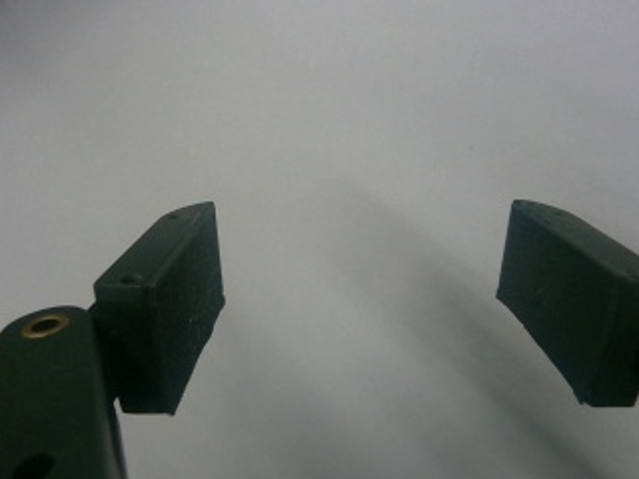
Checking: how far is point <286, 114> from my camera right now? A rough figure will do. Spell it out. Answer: Nineteen centimetres
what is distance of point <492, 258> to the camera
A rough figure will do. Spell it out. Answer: Fourteen centimetres
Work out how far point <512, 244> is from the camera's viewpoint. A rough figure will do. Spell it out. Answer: Ten centimetres
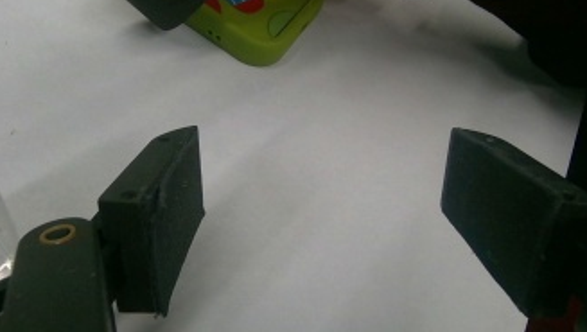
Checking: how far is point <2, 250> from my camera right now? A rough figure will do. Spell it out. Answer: Eleven centimetres
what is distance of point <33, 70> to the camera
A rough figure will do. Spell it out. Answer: Fourteen centimetres
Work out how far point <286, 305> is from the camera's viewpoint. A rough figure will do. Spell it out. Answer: Thirteen centimetres
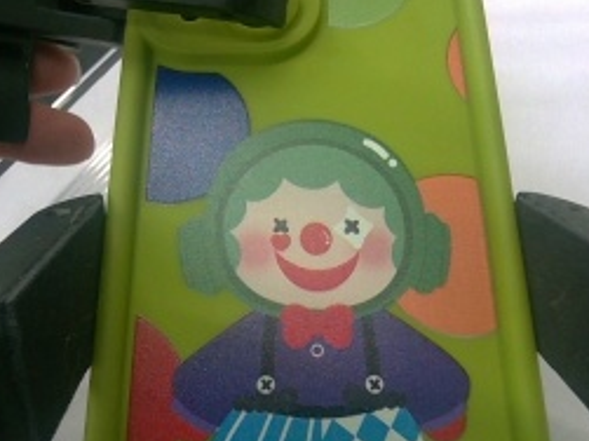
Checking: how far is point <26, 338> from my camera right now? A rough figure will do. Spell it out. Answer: Six centimetres
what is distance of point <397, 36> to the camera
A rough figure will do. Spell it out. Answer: Ten centimetres
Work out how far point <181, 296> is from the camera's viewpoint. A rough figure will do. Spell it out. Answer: Eight centimetres
